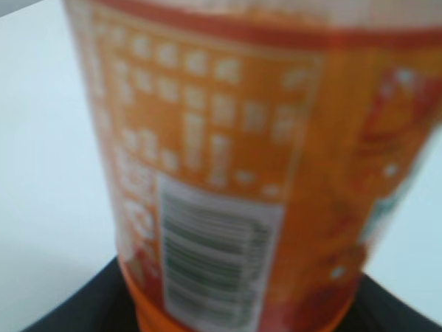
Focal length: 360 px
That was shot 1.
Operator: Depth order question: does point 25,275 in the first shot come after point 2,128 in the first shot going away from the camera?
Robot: Nope
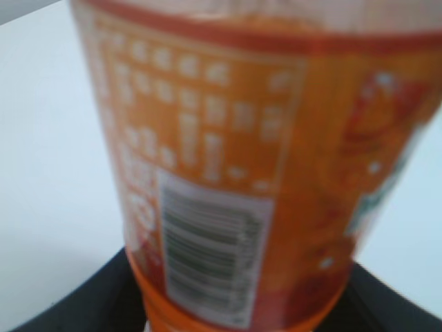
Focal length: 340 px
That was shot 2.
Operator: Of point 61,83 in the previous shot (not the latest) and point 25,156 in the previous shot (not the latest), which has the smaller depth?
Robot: point 25,156 in the previous shot (not the latest)
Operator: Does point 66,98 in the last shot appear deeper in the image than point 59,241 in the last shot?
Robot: Yep
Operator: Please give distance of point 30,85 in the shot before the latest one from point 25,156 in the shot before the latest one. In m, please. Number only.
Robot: 0.073
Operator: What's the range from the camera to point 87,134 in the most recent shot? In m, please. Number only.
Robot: 0.239
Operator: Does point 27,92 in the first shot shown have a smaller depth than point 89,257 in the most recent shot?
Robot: Nope
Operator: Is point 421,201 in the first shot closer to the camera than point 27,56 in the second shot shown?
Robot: Yep
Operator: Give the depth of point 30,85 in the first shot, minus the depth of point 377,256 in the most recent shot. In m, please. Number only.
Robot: 0.083
